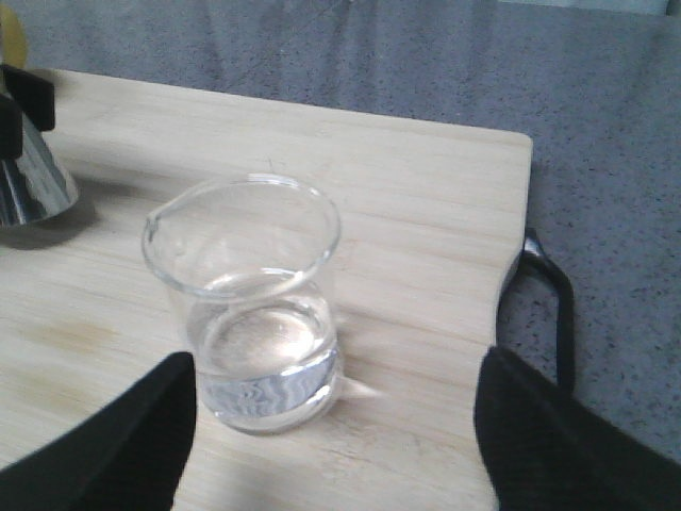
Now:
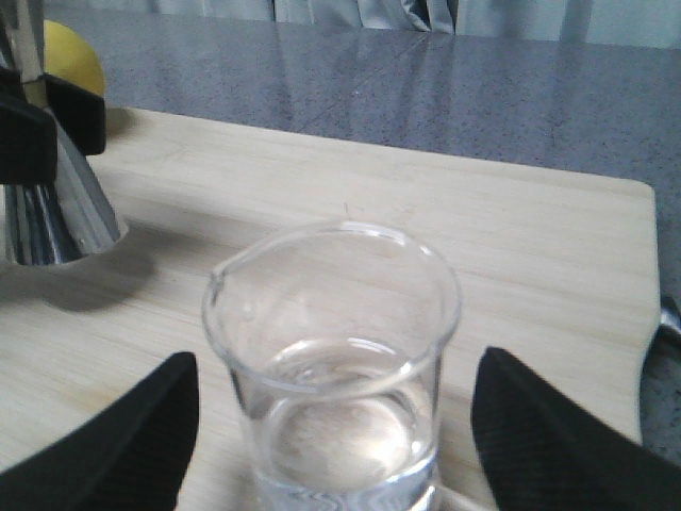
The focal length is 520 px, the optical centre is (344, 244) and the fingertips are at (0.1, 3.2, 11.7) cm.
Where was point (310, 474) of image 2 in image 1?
[238, 370]
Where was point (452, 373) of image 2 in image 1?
[357, 295]
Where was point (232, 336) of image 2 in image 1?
[168, 267]
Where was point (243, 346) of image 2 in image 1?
[178, 275]
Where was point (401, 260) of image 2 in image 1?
[297, 202]
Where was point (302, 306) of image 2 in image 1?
[224, 246]
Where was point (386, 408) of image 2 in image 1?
[298, 320]
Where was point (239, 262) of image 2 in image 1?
[170, 209]
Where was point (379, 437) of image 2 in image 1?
[291, 340]
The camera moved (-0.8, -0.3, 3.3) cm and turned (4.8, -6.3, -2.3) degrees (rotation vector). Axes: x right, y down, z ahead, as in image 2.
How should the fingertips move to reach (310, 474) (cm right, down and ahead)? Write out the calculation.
Match in image 1: (238, 370)
Lens distortion: small
Without the rotation = (238, 370) rotated by (-4.8, 6.3, 2.3) degrees = (289, 411)
Shift in y = 411 - 474 = -63 px
Pixels from centre = 411 - 244 = 167 px
Depth = (focal length * move down - pixels from centre * move ahead) / shift = (520 * (-0.3) - 167 * 3.3) / (-63) = (-156 - 551.1) / (-63) = -707.1 / (-63) = 11.2 cm
Right of the camera = (x - centre x) * depth / focal length = (310 - 344) * 11.2 / 520 = -0.7 cm
Down from the camera = (y - centre y) * depth / focal length = (474 - 244) * 11.2 / 520 = 5.0 cm
From the fingertips = (right, down, depth) - fingertips = (-0.7, 5.0, 11.2) - (0.1, 3.2, 11.7) = (-0.8, 1.8, -0.5) cm
If I closed now, would that point be between the fingertips? maybe
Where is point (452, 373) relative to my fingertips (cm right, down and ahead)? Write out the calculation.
Match in image 1: (357, 295)
Lens distortion: small
Without the rotation = (357, 295) rotated by (-4.8, 6.3, 2.3) degrees = (412, 342)
Shift in x = 412 - 452 = -40 px
Pixels from centre = 412 - 344 = 68 px
Depth = (focal length * move right - pixels from centre * move ahead) / shift = (520 * (-0.8) - 68 * 3.3) / (-40) = (-416 - 224.4) / (-40) = -640.4 / (-40) = 16.0 cm
Right of the camera = (x - centre x) * depth / focal length = (452 - 344) * 16.0 / 520 = 3.3 cm
Down from the camera = (y - centre y) * depth / focal length = (373 - 244) * 16.0 / 520 = 4.0 cm
From the fingertips = (right, down, depth) - fingertips = (3.3, 4.0, 16.0) - (0.1, 3.2, 11.7) = (3.2, 0.8, 4.3) cm
If I closed now, would that point be between the fingertips? no
